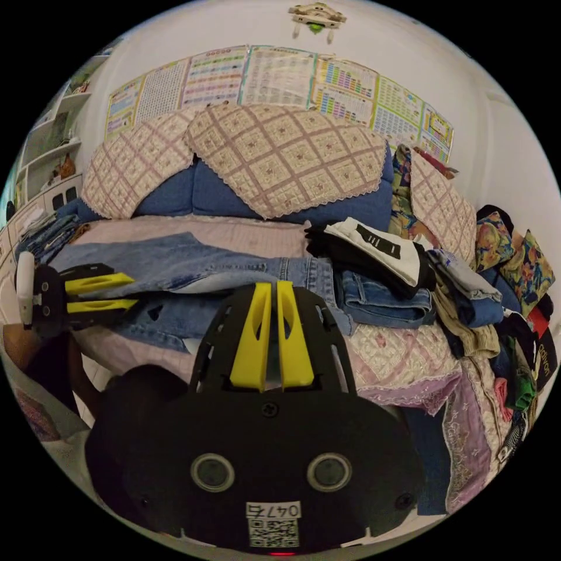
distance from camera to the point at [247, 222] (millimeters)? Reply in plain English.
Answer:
From the lens, the point at [247, 222] is about 926 millimetres away.
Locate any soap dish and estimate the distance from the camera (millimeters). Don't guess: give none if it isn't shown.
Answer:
none
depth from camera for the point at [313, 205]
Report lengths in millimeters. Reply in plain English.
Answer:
Looking through the camera, the point at [313, 205] is about 876 millimetres away.
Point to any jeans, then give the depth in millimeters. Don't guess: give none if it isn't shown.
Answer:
[193, 262], 545 millimetres
